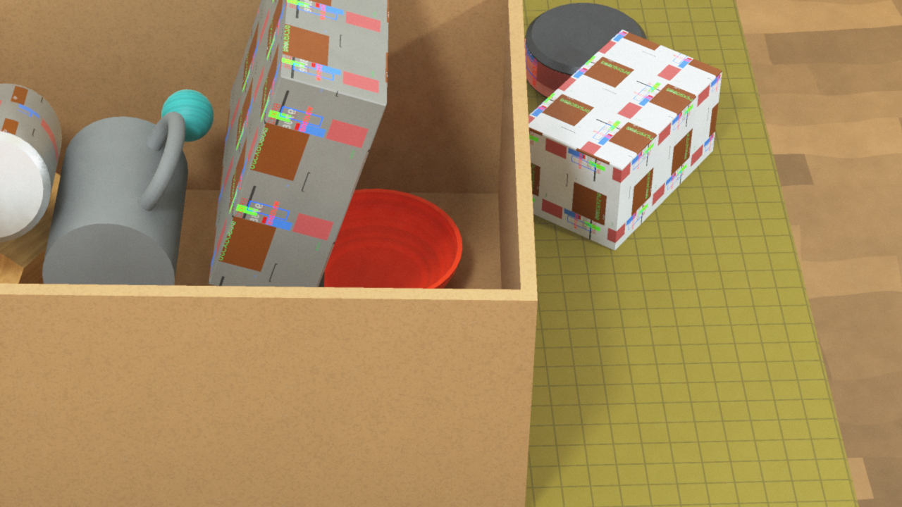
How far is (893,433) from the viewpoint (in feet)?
7.96

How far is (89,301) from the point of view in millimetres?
1382

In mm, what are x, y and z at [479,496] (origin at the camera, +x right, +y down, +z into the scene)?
(16, 140, 1484)

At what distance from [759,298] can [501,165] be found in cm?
18.6

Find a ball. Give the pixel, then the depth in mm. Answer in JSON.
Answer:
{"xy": [191, 112], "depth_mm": 1546}

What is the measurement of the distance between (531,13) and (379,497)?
512mm

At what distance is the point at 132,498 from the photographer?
148.2cm

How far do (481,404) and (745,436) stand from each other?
20.0 centimetres

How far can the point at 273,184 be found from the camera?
1.42 metres

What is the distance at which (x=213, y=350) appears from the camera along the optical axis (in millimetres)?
1407

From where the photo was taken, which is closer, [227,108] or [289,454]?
[289,454]

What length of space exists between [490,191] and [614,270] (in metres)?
0.11

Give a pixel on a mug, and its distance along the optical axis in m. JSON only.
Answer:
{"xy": [119, 204], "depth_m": 1.478}

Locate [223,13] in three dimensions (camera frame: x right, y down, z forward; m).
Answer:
(-0.143, -0.150, 1.616)

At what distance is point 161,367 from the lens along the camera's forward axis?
55.71 inches

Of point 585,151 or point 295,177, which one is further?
point 585,151

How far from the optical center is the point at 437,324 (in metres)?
1.40

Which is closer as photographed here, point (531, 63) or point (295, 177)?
point (295, 177)

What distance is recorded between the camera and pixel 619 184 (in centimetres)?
164.1
